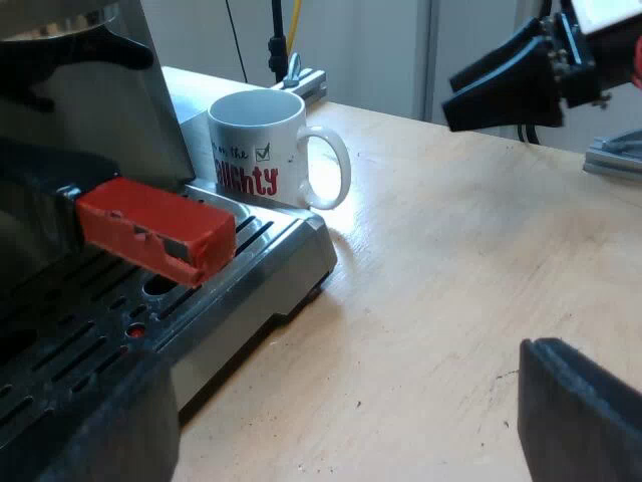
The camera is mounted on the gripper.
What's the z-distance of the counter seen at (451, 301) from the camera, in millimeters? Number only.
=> 440
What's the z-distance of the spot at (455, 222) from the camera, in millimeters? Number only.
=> 526
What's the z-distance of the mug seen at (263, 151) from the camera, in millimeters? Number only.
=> 479
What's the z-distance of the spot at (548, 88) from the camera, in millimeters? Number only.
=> 371
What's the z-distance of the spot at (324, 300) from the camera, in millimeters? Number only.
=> 445
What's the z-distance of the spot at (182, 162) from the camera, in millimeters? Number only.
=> 477
